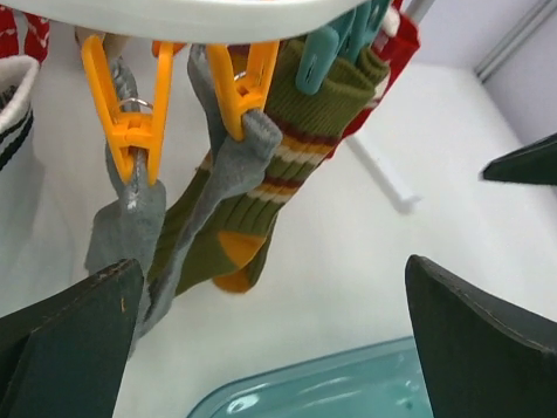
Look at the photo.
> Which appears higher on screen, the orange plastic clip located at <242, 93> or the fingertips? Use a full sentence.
In the 2D image, the orange plastic clip located at <242, 93> appears higher than the fingertips.
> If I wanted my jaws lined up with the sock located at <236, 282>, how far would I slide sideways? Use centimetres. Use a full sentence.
The lateral offset of the sock located at <236, 282> from the gripper fingertips is 1.9 centimetres left.
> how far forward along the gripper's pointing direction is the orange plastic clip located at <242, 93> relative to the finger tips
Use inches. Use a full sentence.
The gripper's remaining advance to be level with the orange plastic clip located at <242, 93> is 2.8 inches.
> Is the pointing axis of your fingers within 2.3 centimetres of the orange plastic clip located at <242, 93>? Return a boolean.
True
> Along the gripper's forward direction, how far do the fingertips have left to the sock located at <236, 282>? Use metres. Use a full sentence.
For the fingertips to be even with the sock located at <236, 282>, the arm must advance 0.177 metres.
